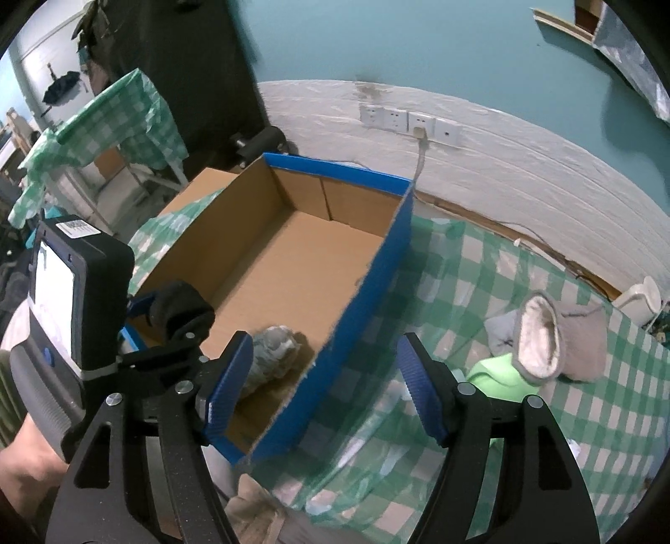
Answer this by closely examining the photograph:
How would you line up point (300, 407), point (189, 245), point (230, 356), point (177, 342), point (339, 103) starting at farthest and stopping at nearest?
1. point (339, 103)
2. point (189, 245)
3. point (300, 407)
4. point (177, 342)
5. point (230, 356)

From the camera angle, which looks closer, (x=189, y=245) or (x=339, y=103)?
(x=189, y=245)

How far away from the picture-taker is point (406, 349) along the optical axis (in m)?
0.106

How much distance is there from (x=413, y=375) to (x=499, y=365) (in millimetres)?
202

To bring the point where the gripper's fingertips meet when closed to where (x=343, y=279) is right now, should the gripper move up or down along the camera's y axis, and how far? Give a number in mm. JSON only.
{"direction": "up", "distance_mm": 25}

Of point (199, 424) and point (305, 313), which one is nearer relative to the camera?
point (199, 424)

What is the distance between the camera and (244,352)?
0.102 meters

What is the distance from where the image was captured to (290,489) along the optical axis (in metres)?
0.193

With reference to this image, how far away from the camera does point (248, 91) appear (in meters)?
0.870

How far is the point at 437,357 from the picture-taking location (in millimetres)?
248

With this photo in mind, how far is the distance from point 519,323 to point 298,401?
0.231 m

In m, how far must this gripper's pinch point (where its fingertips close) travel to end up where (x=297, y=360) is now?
0.174

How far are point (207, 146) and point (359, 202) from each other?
0.851 meters

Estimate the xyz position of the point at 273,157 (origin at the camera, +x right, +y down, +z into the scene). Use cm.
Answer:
(-7.2, -16.2, 33.9)

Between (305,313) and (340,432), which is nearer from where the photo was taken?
(340,432)

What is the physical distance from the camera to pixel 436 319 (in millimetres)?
267

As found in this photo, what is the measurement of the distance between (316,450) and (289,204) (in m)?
0.360

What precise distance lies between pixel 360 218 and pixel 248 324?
208 mm

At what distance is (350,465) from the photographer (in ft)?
0.658

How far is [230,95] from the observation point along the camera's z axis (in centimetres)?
81.6

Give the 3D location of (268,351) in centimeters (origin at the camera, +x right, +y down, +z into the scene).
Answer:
(-5.7, 8.4, 25.5)

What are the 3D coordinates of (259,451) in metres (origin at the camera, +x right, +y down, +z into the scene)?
(-0.048, 0.133, 0.153)

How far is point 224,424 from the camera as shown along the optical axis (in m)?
0.072

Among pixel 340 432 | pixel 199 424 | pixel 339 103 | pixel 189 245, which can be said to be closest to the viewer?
pixel 199 424

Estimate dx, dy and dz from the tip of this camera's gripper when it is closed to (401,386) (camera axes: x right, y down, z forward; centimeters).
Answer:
(7.7, 8.0, 10.5)

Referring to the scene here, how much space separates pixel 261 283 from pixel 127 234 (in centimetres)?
135.7

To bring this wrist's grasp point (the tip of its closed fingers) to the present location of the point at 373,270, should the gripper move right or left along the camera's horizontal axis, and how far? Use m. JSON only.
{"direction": "right", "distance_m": 0.041}
